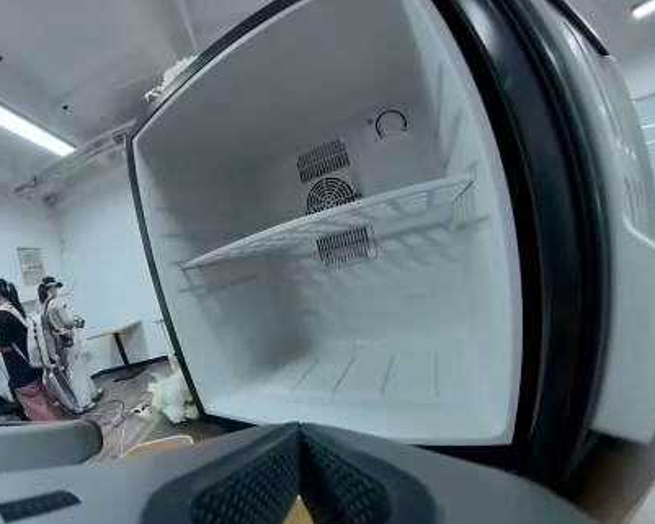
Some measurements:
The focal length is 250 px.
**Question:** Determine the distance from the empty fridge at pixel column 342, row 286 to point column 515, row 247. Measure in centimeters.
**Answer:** 30.1 cm

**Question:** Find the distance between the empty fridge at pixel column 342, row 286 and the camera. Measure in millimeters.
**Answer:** 427 mm

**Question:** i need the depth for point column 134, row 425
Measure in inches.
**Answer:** 59.6 in

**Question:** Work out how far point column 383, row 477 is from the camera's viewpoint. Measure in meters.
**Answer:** 0.053 m

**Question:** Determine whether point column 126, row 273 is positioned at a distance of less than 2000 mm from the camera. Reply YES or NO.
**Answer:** NO

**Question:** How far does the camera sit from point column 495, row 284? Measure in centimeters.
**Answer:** 18.2 cm

